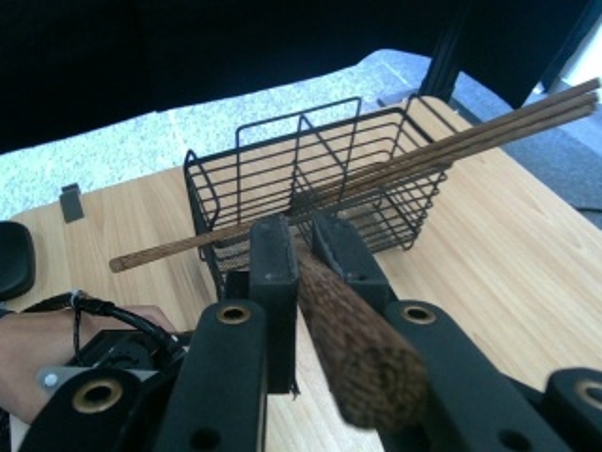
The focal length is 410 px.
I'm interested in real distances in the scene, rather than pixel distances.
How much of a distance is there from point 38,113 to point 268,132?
2.312 feet

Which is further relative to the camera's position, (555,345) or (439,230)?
(439,230)

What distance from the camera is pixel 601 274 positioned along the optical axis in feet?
1.443

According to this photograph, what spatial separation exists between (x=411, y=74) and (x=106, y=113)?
1267mm

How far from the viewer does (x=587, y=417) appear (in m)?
0.054

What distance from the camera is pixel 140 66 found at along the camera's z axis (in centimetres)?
113.8

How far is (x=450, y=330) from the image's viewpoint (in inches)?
2.72

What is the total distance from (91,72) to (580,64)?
1779 millimetres

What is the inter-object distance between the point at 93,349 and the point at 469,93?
6.061ft

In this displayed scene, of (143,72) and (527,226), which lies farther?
(143,72)

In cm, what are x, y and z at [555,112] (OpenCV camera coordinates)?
(16.6, -7.5, 28.3)

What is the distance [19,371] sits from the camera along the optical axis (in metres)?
0.246

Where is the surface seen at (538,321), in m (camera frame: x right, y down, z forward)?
(0.219, 0.088, 0.399)

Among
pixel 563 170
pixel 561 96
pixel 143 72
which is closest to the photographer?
pixel 561 96

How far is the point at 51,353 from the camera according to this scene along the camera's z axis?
25.2 cm

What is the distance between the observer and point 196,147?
1.431 m

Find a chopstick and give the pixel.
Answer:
(358,347)

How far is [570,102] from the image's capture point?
278 mm
